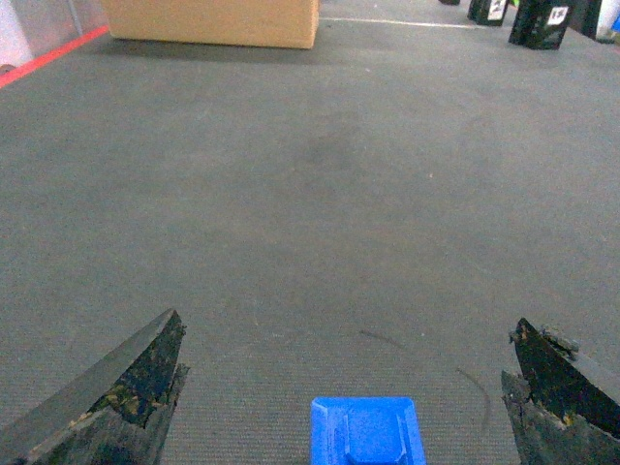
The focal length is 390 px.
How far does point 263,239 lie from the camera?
36.3cm

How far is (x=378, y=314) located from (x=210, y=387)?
0.130m

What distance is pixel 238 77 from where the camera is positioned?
718 mm

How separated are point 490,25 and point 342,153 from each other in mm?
1005

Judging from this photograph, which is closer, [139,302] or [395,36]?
[139,302]

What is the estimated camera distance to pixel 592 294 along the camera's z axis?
1.068 ft

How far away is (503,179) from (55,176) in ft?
1.696

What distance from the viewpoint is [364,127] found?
0.571 m

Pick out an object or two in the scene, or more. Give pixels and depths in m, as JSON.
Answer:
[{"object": "block", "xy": [367, 431], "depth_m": 0.142}]

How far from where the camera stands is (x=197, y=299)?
304 millimetres

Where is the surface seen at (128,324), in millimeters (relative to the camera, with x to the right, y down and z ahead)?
(-140, 60, 286)

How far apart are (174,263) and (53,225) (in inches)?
5.44

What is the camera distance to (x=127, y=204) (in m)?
0.400

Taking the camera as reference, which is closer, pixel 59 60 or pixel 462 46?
pixel 59 60

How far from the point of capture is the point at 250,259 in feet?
1.121

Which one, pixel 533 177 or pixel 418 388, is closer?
pixel 418 388

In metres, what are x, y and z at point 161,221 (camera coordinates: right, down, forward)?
(-0.153, -0.021, 0.379)

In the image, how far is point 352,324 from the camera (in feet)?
0.956
